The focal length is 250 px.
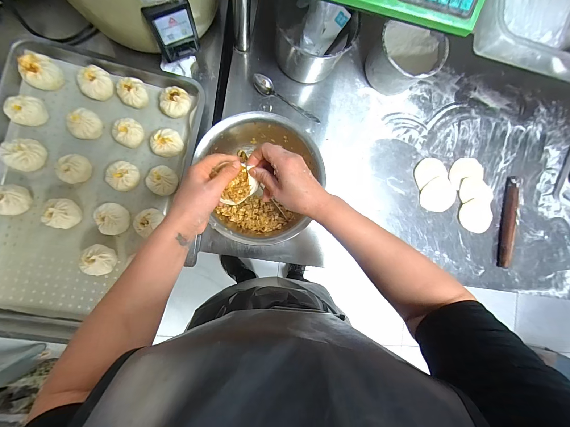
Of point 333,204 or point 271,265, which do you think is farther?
point 271,265

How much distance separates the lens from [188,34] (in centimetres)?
49.0

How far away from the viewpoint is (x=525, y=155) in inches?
28.23

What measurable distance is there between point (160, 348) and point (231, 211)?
0.340 m

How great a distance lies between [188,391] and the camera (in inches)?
7.63

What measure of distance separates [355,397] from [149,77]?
686 millimetres

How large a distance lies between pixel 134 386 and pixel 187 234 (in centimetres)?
18.3

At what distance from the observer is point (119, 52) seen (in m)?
0.603

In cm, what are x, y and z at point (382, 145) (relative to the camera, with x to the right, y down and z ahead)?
(26.1, -18.3, 66.0)

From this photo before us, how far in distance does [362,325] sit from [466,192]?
711 mm

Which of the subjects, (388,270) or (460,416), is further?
(388,270)

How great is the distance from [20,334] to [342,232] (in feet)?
2.095

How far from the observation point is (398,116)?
0.671m

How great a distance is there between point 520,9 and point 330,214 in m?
0.433

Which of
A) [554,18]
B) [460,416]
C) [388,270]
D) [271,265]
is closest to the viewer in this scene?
[460,416]

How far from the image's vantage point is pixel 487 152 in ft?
2.294

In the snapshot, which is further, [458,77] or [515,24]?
[458,77]

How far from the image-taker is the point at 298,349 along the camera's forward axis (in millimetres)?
226

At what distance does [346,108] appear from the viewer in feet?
2.089

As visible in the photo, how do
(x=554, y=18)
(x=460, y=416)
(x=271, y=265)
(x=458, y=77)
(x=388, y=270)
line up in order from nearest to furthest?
(x=460, y=416)
(x=388, y=270)
(x=554, y=18)
(x=458, y=77)
(x=271, y=265)

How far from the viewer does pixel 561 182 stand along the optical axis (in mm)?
721

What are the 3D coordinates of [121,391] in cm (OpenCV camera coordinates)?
(-12.4, 13.6, 18.8)

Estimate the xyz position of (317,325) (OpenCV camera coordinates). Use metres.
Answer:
(0.036, 0.122, 0.271)
